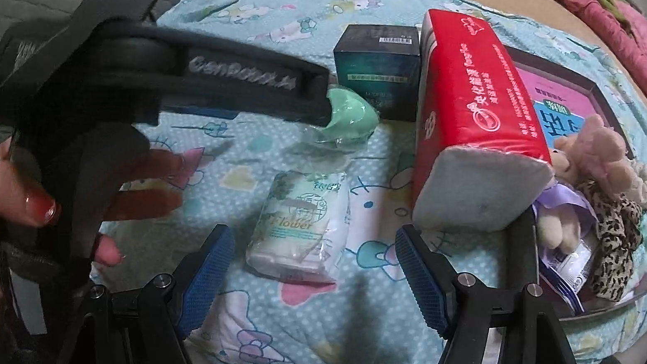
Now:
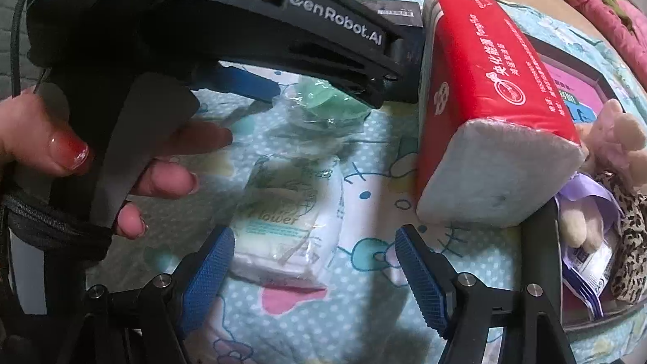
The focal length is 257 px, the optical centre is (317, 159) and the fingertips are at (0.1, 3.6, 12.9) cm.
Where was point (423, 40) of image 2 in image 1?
[419, 67]
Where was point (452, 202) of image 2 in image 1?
[441, 211]
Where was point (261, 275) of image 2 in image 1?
[282, 272]
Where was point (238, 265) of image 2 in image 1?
[262, 264]
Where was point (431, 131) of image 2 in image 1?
[423, 151]
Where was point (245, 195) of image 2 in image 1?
[266, 205]
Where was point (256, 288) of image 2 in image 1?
[276, 283]
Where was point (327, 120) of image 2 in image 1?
[336, 140]
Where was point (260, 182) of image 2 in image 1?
[280, 194]
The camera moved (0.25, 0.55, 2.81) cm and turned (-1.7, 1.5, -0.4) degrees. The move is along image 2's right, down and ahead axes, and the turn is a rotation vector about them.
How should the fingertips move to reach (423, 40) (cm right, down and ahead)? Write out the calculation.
In image 1: (419, 67)
Lens distortion: too large to triangulate
Estimated depth ≈ 16.2 cm
Right of the camera ≈ 7.8 cm
Down from the camera ≈ -8.7 cm
Offset = (right, down, depth) - fingertips = (7.8, -8.7, 16.2) - (0.1, 3.6, 12.9) = (7.7, -12.3, 3.3) cm
Between the fingers? no
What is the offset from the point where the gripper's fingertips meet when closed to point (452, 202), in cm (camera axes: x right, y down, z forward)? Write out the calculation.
In image 1: (441, 211)
Lens distortion: significant, but it mostly cancels in the depth
Without the rotation = (441, 211) rotated by (1.7, -1.5, 0.4) degrees = (432, 203)
Parallax in x = 432 - 452 = -20 px
Pixels from centre = 432 - 317 = 115 px
Depth = (focal length × move right - pixels from centre × move ahead) / parallax = (257 × 0.25 - 115 × 2.81) / (-20) = (64.25 - 323.15) / (-20) = -258.9 / (-20) = 12.9 cm
Right of the camera ≈ 7.7 cm
Down from the camera ≈ 2.4 cm
Offset = (right, down, depth) - fingertips = (7.7, 2.4, 12.9) - (0.1, 3.6, 12.9) = (7.6, -1.2, 0.0) cm
Between the fingers? no
